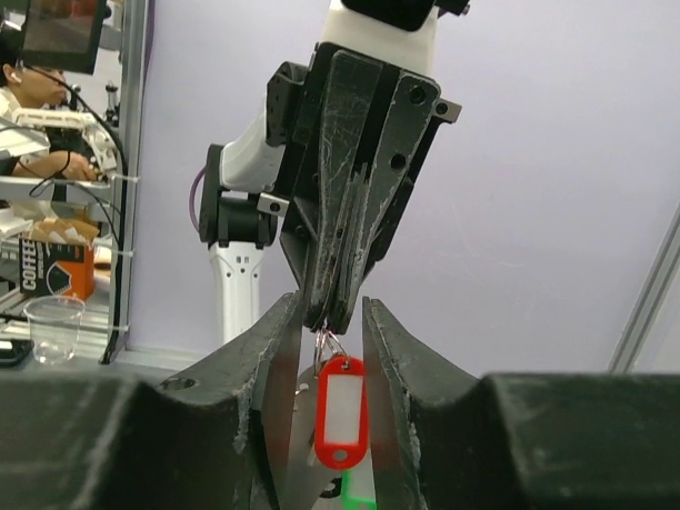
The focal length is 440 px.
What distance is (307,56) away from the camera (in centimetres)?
69.7

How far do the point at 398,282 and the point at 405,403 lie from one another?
0.777 m

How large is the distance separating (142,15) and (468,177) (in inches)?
23.12

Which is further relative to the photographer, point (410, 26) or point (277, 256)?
point (277, 256)

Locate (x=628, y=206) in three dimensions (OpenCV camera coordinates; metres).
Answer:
(0.548, -0.093, 0.820)

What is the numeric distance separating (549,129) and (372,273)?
40.6 cm

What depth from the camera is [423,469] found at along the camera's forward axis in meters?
0.059

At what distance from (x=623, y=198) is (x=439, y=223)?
1.170 ft

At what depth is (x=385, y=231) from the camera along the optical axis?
0.800ft

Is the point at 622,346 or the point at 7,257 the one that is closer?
the point at 622,346

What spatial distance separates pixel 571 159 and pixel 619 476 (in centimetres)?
87.5

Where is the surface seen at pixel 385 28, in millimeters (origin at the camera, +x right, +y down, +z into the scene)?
(22, -113, 215)

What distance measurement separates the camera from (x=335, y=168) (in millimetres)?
193

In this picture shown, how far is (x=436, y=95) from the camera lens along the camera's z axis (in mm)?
201

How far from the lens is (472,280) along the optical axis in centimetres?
84.2

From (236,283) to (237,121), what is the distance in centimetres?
31.6

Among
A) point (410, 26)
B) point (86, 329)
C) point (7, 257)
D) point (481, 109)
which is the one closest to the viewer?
point (410, 26)

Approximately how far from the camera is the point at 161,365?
31.16 inches

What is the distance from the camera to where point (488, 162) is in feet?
2.544

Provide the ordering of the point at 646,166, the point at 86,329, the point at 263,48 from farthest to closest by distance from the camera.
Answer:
the point at 86,329 → the point at 646,166 → the point at 263,48

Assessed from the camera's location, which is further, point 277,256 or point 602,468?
point 277,256

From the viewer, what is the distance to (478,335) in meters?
0.879

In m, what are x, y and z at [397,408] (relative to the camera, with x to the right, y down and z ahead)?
(0.009, 0.023, 0.065)
